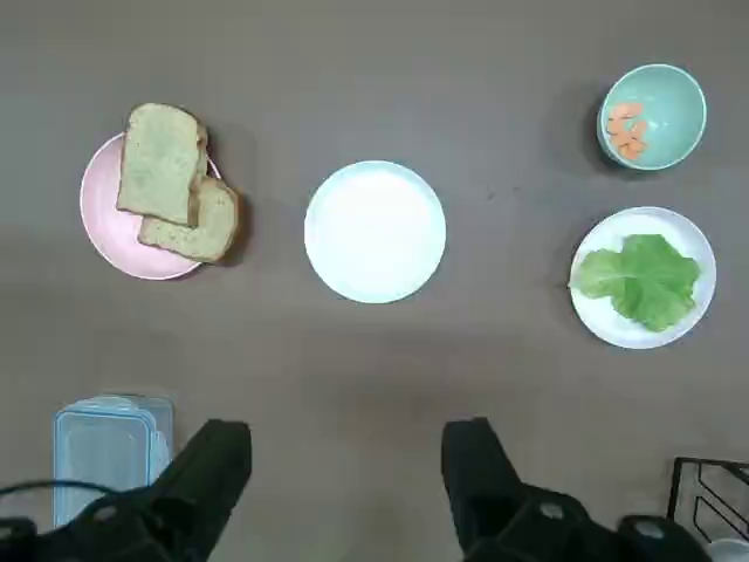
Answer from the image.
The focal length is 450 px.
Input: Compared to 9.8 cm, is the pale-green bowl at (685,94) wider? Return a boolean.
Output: True
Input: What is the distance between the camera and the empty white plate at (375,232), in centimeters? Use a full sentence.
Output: Along the camera's viewing axis, the empty white plate at (375,232) is 59.8 cm out.
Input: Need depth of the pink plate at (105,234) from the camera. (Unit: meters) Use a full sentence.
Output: The pink plate at (105,234) has a depth from the camera of 0.615 m.
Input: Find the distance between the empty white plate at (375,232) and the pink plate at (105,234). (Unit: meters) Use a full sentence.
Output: From the empty white plate at (375,232) to the pink plate at (105,234) it is 0.369 m.
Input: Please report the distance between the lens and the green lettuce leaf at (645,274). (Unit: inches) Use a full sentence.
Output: Measured from the camera, the green lettuce leaf at (645,274) is 22.9 in away.
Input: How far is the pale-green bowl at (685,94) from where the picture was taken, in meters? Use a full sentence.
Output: Along the camera's viewing axis, the pale-green bowl at (685,94) is 0.541 m out.
